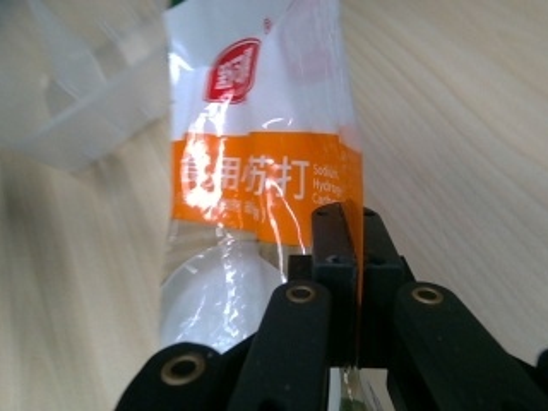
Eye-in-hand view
The range from the camera to the spot at <45, 156> is 26.0 centimeters.
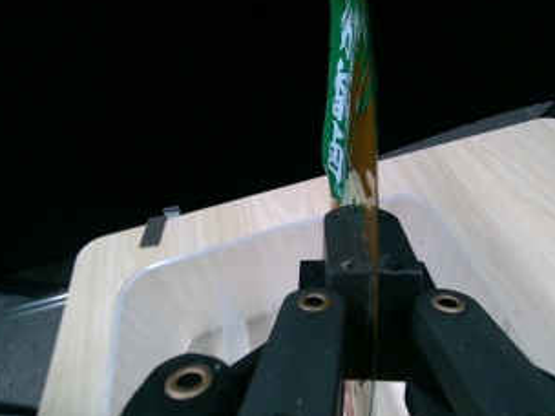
The range from the camera to the spot at <31, 287> is 128.1 centimeters.
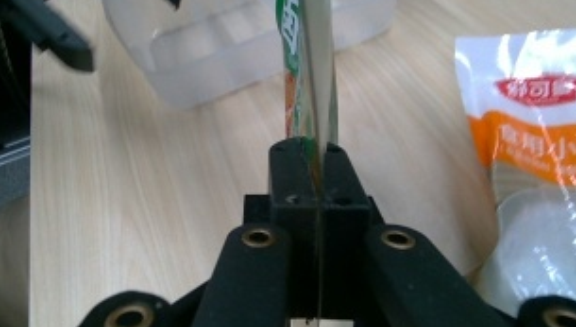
The range from the camera to the spot at <55, 233> is 28.1 centimeters.
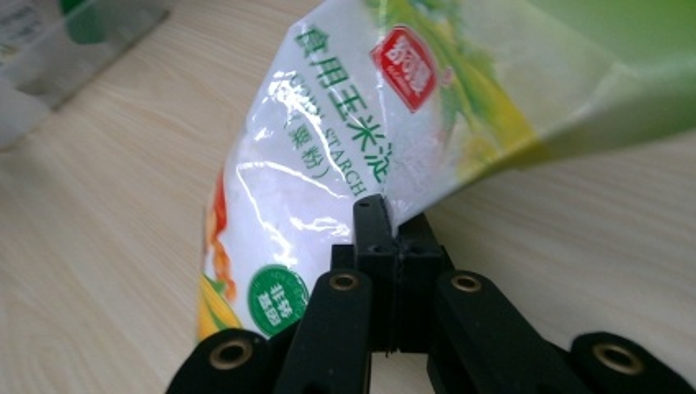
The range from the camera to the spot at <217, 125> is 26.1 centimeters.
